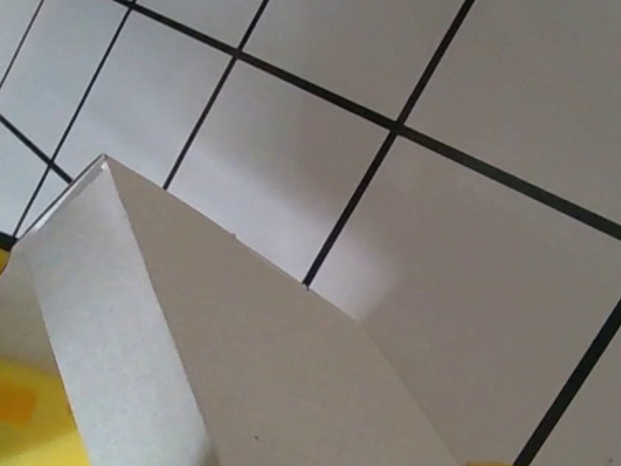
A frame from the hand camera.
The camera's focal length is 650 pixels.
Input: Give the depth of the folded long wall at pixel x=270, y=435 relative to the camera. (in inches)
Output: approx. 4.3 in
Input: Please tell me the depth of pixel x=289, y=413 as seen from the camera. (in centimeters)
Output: approx. 12.0 cm
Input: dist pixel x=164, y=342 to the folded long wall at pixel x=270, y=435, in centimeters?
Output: approx. 2.4 cm
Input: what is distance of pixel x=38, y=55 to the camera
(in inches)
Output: approx. 16.2 in
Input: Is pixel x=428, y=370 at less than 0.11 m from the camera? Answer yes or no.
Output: no
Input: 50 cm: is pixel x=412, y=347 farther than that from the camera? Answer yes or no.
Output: no
